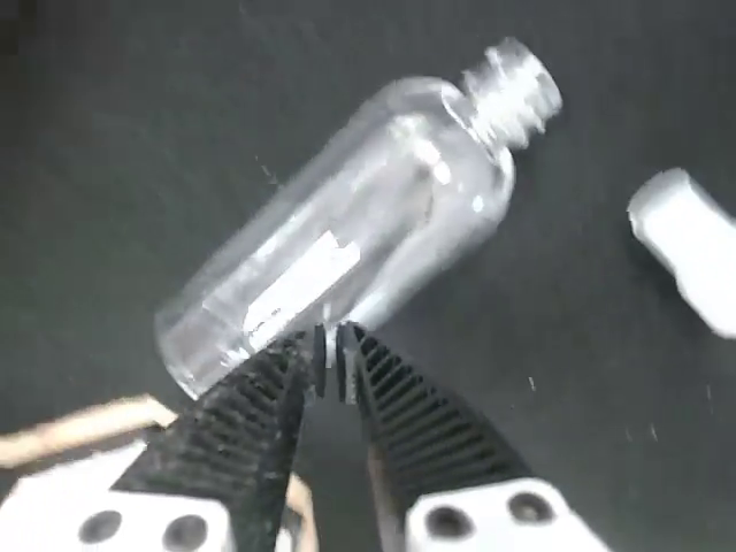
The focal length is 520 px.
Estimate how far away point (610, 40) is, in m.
0.133
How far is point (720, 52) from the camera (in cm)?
13.4
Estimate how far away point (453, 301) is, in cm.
16.0
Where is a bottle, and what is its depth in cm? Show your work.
Pixel: (409, 186)
Edges: (174, 376), (546, 72)
Size in pixels = √((546 − 174)² + (376 − 72)²) = 480 px
Real size ≈ 14.0 cm
Distance from the camera = focal length × real size ÷ size in pixels = 520 × 14.0 ÷ 480 = 15.2 cm
